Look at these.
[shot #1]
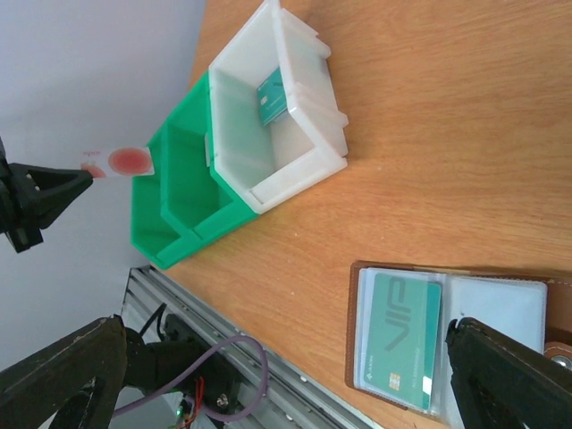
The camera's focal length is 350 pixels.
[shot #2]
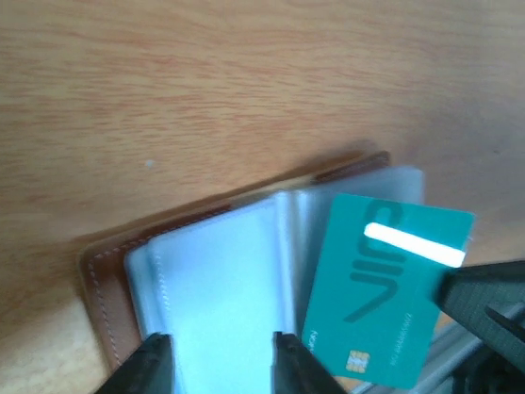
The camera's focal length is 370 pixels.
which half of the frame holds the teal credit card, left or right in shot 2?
right
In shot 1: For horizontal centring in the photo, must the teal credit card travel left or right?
left
